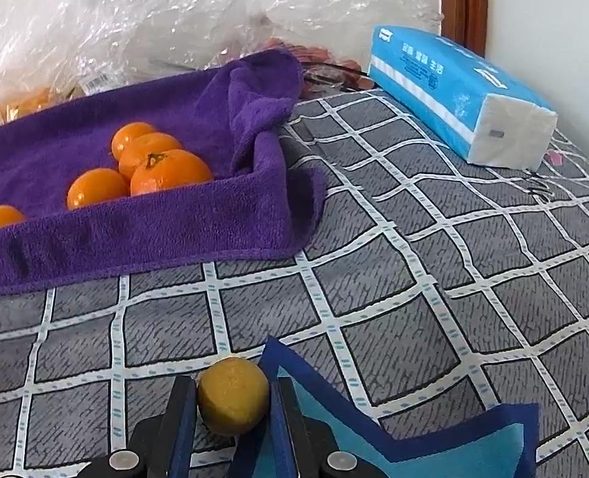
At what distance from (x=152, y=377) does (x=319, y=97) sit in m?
0.274

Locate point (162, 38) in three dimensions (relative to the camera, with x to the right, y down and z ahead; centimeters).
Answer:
(-11.8, -20.0, 31.9)

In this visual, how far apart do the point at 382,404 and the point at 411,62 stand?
0.252 m

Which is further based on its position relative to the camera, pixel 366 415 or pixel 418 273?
pixel 418 273

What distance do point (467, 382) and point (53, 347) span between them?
0.538 feet

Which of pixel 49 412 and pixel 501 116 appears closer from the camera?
pixel 49 412

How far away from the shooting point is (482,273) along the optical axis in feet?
0.526

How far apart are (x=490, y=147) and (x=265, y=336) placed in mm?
195

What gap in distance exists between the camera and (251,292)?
0.525 ft

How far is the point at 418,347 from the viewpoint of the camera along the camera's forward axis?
5.13 inches

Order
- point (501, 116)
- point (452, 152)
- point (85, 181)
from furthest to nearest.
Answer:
point (452, 152), point (501, 116), point (85, 181)

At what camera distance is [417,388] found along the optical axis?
0.120 m

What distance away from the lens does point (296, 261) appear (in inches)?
6.85

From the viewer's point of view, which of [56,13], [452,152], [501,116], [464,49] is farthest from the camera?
[56,13]

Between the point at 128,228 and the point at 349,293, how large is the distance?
0.100m

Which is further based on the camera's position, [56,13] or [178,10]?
[56,13]

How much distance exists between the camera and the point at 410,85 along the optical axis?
276 mm

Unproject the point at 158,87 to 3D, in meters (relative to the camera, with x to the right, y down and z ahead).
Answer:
(-0.114, -0.138, 0.305)

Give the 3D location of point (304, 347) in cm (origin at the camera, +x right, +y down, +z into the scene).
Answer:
(0.4, 4.0, 13.6)

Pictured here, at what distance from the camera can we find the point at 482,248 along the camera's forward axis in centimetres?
17.0

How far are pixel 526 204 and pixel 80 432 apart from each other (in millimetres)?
251

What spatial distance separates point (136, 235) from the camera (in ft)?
0.528

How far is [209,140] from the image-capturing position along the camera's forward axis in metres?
0.263
